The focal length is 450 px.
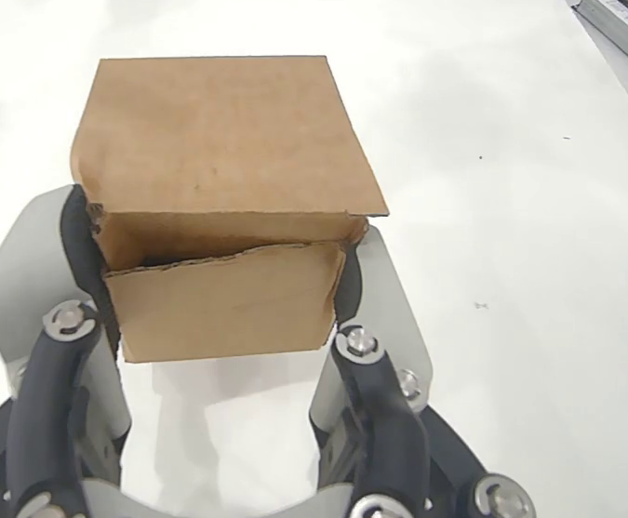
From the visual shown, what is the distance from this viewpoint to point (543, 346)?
229 mm

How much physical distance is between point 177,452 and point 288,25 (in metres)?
0.31

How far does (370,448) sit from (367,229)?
55mm

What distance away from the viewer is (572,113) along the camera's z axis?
300 mm

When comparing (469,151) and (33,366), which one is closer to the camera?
(33,366)

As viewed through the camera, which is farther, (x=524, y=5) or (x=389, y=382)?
(x=524, y=5)

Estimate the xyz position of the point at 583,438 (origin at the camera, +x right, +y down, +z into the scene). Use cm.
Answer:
(11.2, 7.5, 21.0)

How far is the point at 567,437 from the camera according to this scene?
21.0cm

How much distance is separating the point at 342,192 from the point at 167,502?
158 mm

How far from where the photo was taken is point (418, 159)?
280mm

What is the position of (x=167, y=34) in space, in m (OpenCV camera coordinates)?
(-0.114, -0.180, 0.329)

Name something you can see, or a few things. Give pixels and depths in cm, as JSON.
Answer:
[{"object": "carton", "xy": [218, 137], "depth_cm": 11.9}]

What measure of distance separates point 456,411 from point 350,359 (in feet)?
0.46

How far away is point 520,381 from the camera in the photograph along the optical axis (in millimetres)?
221

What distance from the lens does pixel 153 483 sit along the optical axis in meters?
0.19

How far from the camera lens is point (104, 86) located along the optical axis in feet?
0.42

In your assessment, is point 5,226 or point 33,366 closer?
point 33,366

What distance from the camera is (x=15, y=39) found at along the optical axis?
324 mm
